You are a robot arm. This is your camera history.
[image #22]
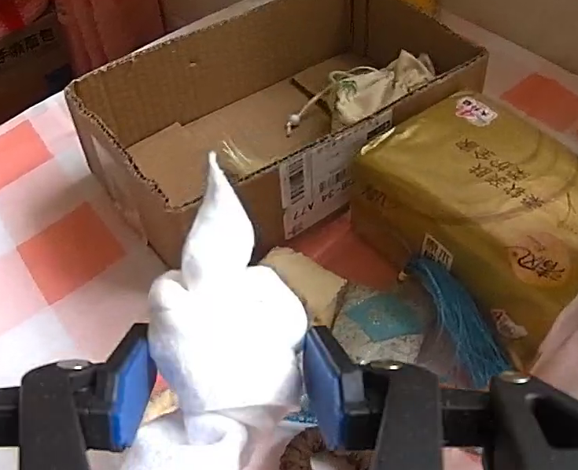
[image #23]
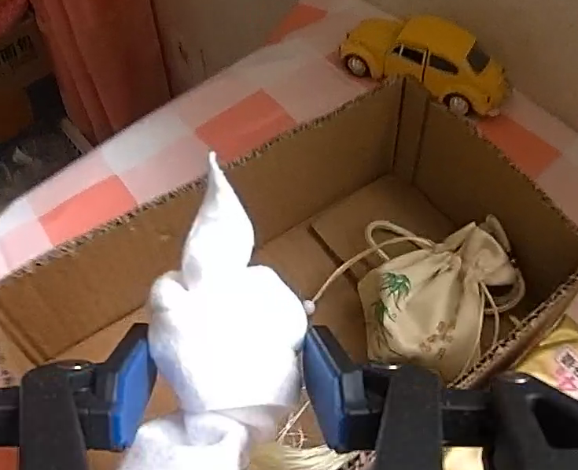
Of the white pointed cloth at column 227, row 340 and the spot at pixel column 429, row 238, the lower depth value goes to the white pointed cloth at column 227, row 340.
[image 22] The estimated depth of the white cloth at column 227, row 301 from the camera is 14 cm.
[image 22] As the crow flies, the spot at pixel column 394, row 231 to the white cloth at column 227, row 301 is 17 cm.
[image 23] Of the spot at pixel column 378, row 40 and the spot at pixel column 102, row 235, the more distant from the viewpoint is the spot at pixel column 378, row 40.
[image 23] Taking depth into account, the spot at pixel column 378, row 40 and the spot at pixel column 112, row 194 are 20 cm apart.
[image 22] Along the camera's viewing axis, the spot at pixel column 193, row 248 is 14 cm out.
